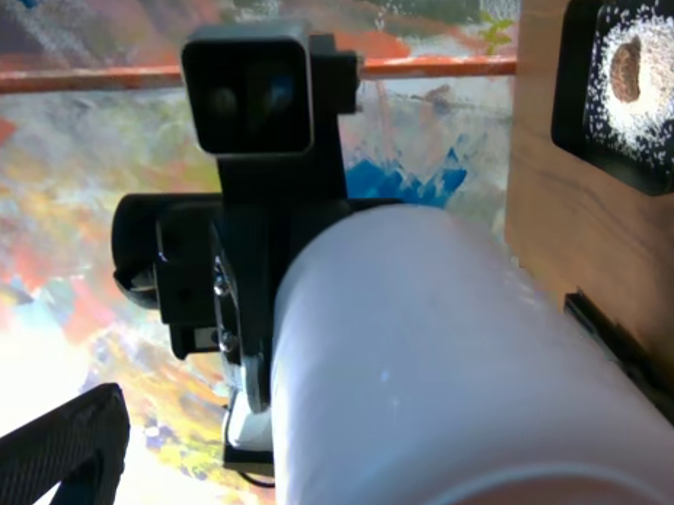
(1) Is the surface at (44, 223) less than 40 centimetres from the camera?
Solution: nope
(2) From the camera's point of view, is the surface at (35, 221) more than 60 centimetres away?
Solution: yep
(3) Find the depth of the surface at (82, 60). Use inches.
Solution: 35.8 inches
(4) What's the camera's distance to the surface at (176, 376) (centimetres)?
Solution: 119.6 centimetres
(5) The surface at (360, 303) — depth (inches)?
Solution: 3.4 inches
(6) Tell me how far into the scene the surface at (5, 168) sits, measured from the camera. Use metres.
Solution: 0.993 metres
